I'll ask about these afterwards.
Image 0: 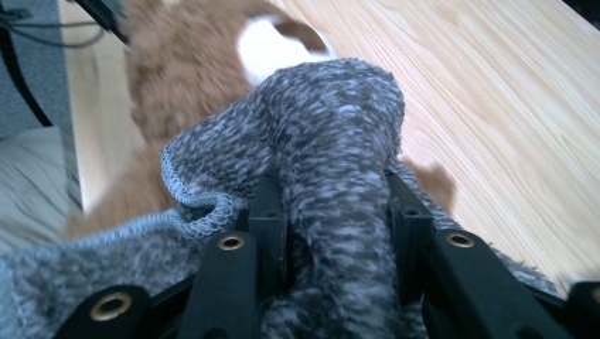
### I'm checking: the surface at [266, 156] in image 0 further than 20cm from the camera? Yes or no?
no

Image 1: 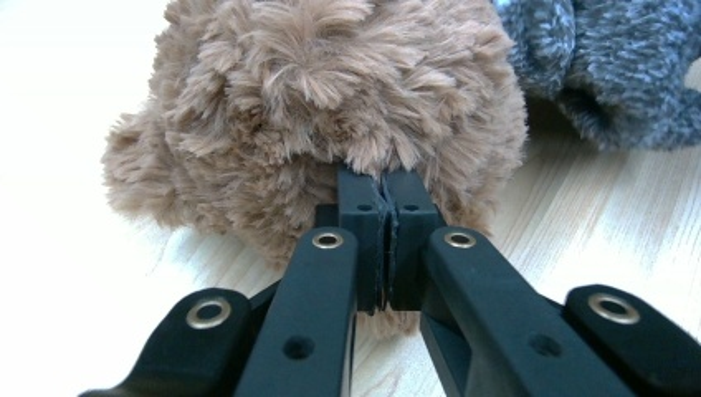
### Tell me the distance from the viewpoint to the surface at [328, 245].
~7.6cm

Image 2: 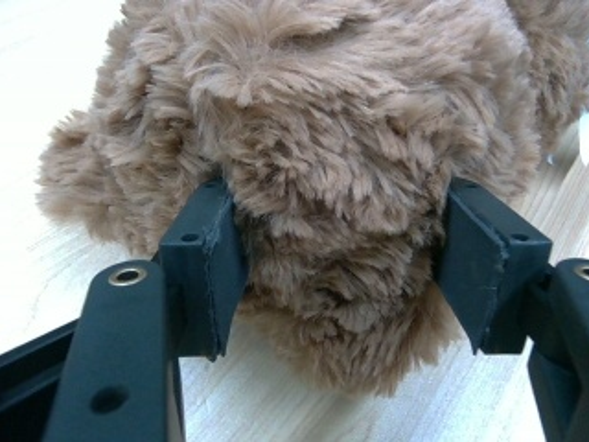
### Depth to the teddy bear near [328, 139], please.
~9.0cm

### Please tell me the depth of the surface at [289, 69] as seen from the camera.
~9.1cm

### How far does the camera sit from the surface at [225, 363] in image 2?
~14.9cm

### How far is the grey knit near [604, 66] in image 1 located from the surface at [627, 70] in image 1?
~0.9cm

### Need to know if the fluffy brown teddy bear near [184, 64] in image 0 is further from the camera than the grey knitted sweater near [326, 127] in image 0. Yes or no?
yes

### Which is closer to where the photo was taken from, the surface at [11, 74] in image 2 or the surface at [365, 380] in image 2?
the surface at [365, 380] in image 2

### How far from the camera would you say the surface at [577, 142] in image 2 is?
~22.3cm

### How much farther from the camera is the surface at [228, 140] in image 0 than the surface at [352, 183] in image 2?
3.4cm

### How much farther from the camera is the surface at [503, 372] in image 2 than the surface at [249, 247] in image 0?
7.7cm

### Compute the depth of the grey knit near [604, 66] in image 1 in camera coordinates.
~15.5cm

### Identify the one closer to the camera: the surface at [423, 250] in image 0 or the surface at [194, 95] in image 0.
the surface at [423, 250] in image 0

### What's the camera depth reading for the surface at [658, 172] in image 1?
~19.3cm

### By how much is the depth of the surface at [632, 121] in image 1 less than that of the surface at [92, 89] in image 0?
10.7cm

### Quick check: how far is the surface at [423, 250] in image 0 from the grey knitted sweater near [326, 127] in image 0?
~4.0cm

